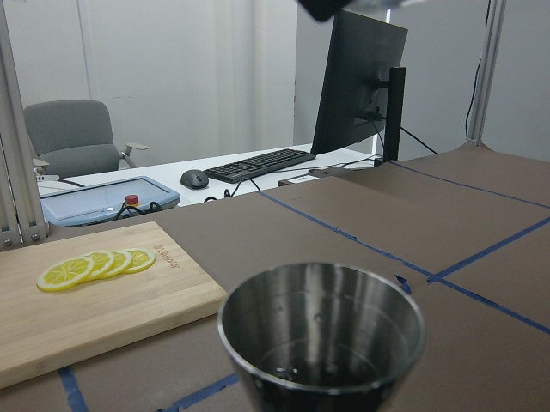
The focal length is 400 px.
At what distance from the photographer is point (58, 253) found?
0.492 meters

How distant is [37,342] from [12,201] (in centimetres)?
26.0

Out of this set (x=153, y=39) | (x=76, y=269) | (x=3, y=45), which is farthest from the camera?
(x=153, y=39)

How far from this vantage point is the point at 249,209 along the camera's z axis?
2.306 feet

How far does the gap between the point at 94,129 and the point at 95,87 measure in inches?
10.63

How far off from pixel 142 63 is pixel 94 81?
30.0 centimetres

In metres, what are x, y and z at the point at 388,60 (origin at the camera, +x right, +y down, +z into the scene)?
(0.314, -0.413, 1.115)

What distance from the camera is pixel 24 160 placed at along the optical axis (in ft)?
1.697

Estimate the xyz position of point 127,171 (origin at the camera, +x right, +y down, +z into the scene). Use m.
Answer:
(-0.478, -0.120, 1.294)

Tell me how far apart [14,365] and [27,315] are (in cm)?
6.9

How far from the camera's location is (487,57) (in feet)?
3.723

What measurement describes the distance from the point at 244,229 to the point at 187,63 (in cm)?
224.1

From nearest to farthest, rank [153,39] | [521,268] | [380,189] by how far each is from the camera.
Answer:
1. [521,268]
2. [380,189]
3. [153,39]

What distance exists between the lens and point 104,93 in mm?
2326

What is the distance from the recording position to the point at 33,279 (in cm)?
43.5

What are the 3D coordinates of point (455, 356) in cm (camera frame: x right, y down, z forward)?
(16.2, 13.4, 35.9)

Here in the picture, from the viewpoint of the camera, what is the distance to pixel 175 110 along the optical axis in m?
2.612

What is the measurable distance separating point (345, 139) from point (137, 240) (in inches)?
26.12

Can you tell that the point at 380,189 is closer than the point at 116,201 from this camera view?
Yes

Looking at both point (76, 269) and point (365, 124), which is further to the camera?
point (365, 124)

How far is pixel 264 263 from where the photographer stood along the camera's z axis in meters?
0.519

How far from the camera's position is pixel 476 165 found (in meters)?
1.026

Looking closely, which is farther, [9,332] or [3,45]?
[3,45]
